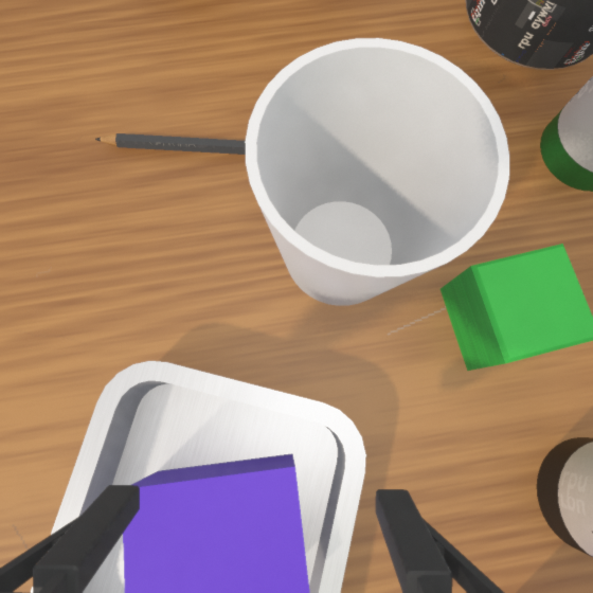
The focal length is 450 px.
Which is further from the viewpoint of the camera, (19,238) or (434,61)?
(19,238)

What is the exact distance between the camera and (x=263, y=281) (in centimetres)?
20.0

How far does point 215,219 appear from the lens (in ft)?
0.677

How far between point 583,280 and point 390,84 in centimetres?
13.2

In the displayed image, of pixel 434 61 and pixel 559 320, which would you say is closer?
pixel 434 61

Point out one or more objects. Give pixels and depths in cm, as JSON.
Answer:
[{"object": "block", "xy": [218, 529], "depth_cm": 13.6}, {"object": "tray", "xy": [215, 433], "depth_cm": 18.2}, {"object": "cube", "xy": [517, 308], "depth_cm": 16.2}, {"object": "cup", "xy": [374, 165], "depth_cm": 17.9}, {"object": "pencil", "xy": [175, 143], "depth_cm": 20.7}]

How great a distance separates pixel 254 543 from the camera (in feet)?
0.445

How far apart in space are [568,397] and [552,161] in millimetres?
108

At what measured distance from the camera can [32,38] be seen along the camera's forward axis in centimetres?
22.6

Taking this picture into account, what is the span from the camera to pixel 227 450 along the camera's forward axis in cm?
18.0

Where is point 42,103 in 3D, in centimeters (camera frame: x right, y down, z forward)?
(-12.1, -9.3, 21.8)

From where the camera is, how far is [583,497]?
0.155 metres

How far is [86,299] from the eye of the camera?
19.6 centimetres

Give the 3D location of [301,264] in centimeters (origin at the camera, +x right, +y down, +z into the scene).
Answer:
(0.1, -1.0, 13.6)

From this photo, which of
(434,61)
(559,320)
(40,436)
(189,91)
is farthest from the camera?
(189,91)

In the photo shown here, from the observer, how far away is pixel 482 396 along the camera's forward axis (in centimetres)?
19.1

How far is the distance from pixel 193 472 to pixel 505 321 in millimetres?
122

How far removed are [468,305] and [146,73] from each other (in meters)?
0.186
